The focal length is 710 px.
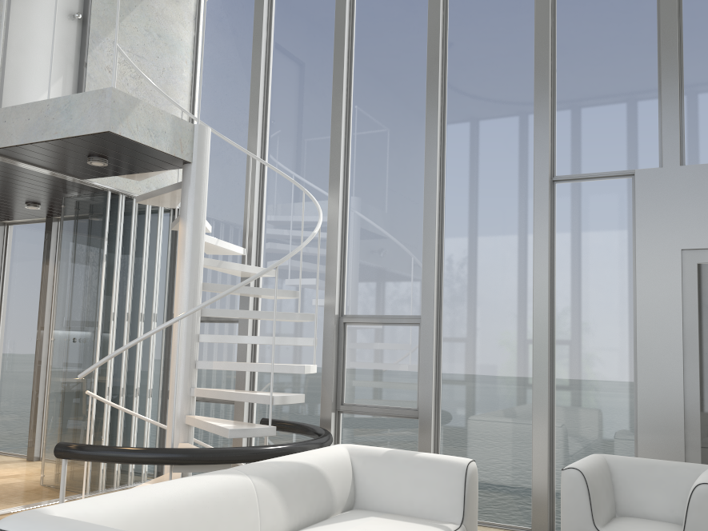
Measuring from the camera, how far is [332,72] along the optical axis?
664cm

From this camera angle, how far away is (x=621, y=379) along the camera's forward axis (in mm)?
5190

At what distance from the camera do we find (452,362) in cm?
578

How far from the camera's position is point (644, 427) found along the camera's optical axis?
4979mm

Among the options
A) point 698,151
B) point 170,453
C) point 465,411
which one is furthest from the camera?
point 465,411

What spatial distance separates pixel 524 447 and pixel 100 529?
12.7 feet

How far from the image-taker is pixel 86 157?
534cm

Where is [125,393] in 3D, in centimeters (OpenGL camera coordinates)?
(-210, -118, -646)

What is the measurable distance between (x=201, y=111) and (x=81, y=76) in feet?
4.74

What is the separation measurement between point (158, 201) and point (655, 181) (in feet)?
13.0

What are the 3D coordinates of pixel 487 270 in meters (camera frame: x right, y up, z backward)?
(1.08, -0.04, -5.74)

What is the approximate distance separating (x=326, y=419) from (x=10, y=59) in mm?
3864

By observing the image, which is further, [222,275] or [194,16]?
[194,16]

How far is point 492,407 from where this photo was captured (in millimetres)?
5587

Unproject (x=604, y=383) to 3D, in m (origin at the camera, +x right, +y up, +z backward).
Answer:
(1.84, -0.87, -5.24)

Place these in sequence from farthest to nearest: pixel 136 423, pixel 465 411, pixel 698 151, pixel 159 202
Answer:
pixel 136 423 > pixel 159 202 > pixel 465 411 > pixel 698 151

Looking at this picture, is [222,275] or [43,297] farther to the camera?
[43,297]

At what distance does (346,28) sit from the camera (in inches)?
257

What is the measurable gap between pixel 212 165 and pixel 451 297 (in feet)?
9.45

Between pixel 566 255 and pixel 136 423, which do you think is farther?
pixel 136 423

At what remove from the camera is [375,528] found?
3720 mm

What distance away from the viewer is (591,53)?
558 centimetres

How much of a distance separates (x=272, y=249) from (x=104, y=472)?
2.49m
